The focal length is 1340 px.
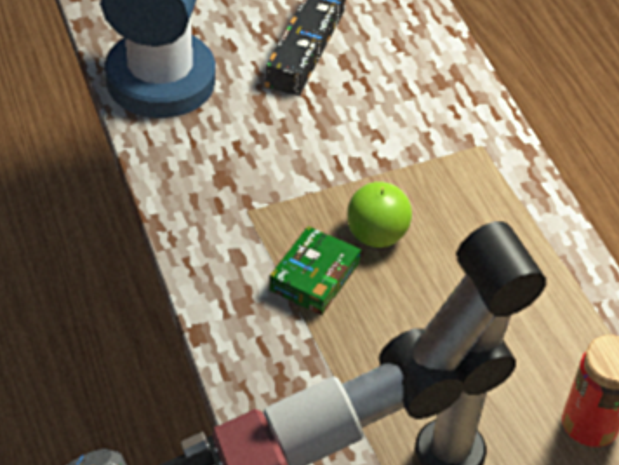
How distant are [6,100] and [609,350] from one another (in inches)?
60.71

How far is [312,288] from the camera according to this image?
148.5cm

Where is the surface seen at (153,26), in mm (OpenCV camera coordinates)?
(-180, -239, 1588)

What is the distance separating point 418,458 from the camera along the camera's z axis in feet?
4.411

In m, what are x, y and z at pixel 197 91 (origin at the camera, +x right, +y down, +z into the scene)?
(-0.138, -0.174, 1.678)

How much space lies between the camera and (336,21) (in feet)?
5.935

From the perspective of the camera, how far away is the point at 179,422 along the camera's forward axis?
82.92 inches

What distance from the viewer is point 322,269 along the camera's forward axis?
150.4 cm

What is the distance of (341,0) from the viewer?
70.99 inches

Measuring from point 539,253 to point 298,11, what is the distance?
0.472 meters

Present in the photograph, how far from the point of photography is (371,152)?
166.9 cm

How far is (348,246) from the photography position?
1.528m
